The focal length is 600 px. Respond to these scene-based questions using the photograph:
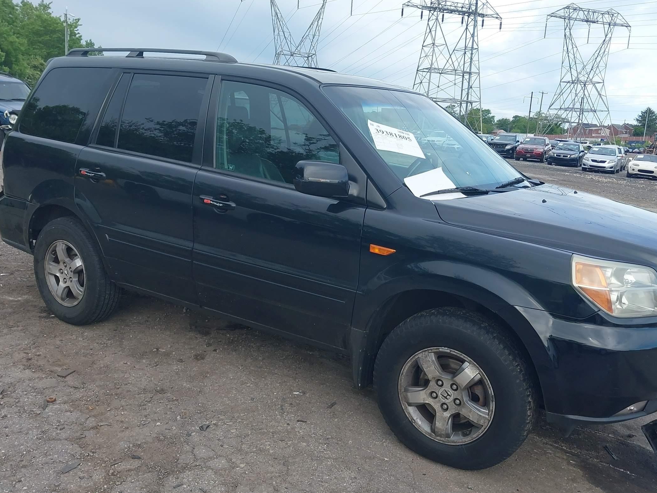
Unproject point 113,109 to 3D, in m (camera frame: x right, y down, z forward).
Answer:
(-1.52, -0.97, 4.34)

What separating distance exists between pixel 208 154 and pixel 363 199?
1159 mm

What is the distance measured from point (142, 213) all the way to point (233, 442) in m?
1.70

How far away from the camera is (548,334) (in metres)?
2.72

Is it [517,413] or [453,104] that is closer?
[517,413]

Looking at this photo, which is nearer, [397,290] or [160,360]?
[397,290]

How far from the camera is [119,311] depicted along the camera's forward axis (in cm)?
500

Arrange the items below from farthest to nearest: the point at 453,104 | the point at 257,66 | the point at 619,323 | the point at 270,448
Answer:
the point at 453,104 > the point at 257,66 > the point at 270,448 > the point at 619,323

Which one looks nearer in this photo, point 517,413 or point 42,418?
point 517,413

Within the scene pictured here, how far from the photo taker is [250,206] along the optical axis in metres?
3.58

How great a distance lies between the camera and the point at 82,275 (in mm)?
4589

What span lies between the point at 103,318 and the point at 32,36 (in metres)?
63.9

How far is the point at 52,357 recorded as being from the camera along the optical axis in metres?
4.12

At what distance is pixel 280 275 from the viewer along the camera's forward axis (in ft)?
11.6

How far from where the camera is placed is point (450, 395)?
119 inches

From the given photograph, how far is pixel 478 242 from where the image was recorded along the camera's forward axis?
291 centimetres

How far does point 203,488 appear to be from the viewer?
2.84 m

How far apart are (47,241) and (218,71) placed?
6.28 ft

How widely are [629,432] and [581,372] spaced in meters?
1.32

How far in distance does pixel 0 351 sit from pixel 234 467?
2137 mm

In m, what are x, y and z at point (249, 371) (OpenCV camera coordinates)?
(-0.53, 0.85, 4.09)

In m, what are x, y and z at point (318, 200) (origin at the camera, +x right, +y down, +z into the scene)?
(-0.06, -0.25, 3.35)

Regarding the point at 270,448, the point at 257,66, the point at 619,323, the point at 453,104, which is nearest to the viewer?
the point at 619,323
